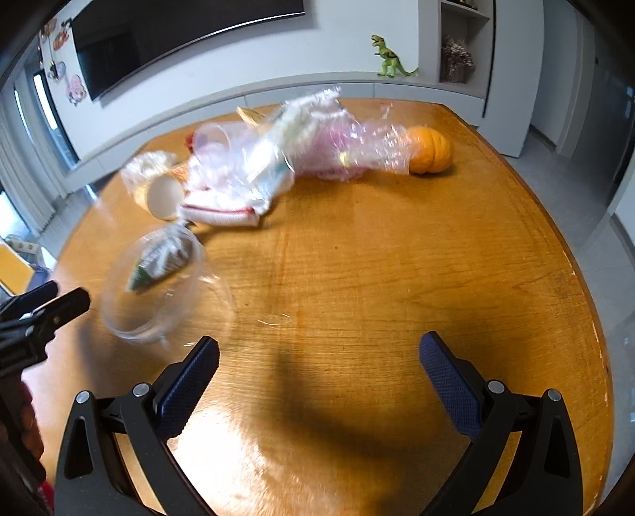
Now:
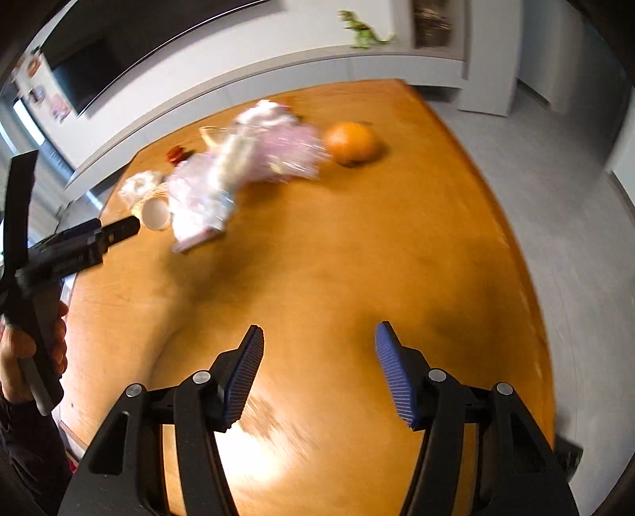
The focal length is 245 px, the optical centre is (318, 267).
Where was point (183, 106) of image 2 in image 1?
[200, 110]
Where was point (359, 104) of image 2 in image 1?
[410, 120]
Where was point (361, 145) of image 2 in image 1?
[439, 151]
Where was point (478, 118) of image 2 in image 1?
hidden
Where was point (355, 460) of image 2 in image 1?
out of view
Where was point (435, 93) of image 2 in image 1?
hidden
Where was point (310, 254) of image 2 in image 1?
[392, 269]
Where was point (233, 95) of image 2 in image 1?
[253, 106]
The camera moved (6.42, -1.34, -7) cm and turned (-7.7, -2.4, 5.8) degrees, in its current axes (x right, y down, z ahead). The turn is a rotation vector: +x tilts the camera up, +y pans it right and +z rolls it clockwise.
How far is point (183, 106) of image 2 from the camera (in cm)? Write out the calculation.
Same point in image 1: (200, 110)
Lens distortion: too large to triangulate
Depth ~ 94.9 cm
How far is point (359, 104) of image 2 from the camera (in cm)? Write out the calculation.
Same point in image 1: (410, 120)
Lens distortion: too large to triangulate
Depth ~ 35.8 cm
